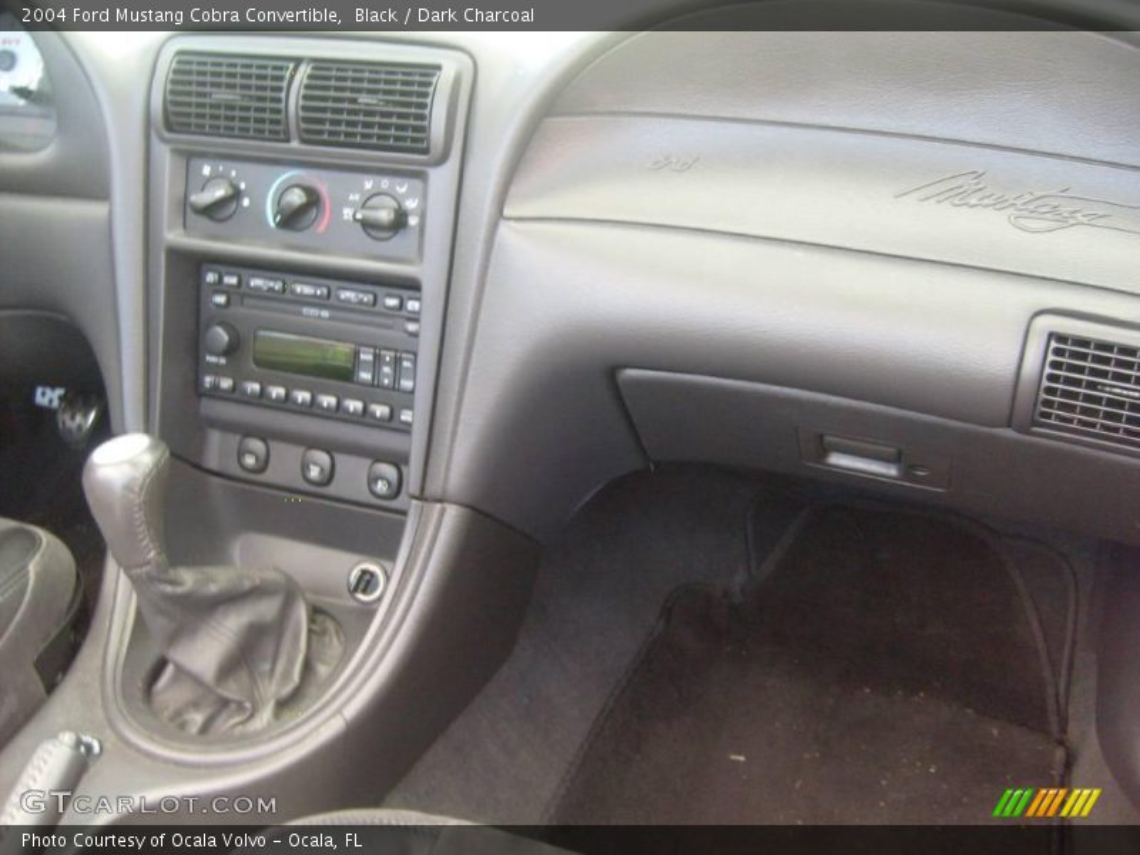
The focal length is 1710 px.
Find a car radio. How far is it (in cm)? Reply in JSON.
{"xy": [309, 344], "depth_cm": 144.7}
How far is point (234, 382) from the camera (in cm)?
149.0
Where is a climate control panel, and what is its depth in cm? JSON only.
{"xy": [307, 208], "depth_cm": 140.8}
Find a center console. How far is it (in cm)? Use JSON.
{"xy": [297, 321], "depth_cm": 144.8}
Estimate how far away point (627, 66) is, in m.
1.35
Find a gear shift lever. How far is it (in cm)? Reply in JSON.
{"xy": [197, 604], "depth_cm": 131.5}
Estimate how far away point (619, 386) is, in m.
1.38
